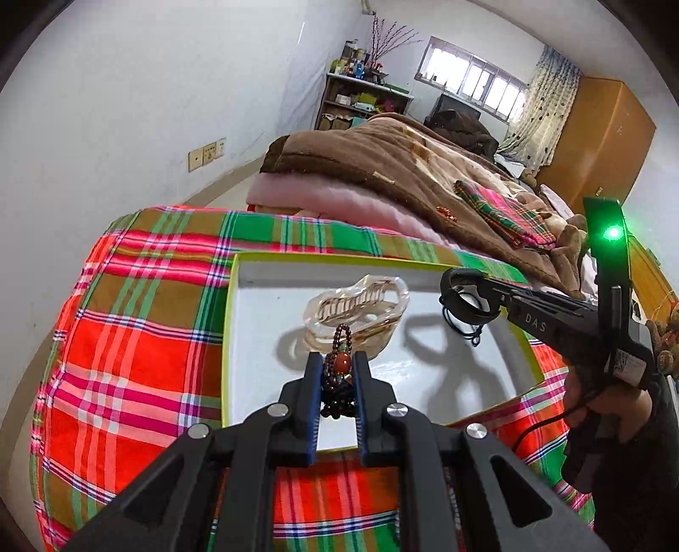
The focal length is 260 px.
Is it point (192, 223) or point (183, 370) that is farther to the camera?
point (192, 223)

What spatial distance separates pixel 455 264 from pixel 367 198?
0.611 feet

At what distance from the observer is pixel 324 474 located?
0.441 feet

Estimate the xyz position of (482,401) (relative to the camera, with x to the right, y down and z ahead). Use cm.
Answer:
(13.2, 9.8, 19.4)

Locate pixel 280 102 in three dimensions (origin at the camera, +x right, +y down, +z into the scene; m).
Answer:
(-0.337, -1.163, 1.272)

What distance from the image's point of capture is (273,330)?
0.644ft

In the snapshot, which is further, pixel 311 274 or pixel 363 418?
pixel 311 274

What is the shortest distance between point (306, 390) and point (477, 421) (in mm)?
176

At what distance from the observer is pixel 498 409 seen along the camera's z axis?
192 mm

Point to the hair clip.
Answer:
(361,314)

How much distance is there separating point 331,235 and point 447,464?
0.254 metres

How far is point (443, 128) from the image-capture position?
1.741 m

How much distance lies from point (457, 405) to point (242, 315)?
0.192 meters

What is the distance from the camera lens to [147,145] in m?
0.601

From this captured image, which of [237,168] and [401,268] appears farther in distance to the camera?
[237,168]

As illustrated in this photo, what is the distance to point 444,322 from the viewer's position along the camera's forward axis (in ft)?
0.807

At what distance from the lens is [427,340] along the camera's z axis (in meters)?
0.225

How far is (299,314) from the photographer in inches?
8.34

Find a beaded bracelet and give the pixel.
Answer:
(338, 370)

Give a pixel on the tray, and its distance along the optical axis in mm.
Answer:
[238,340], 182 mm
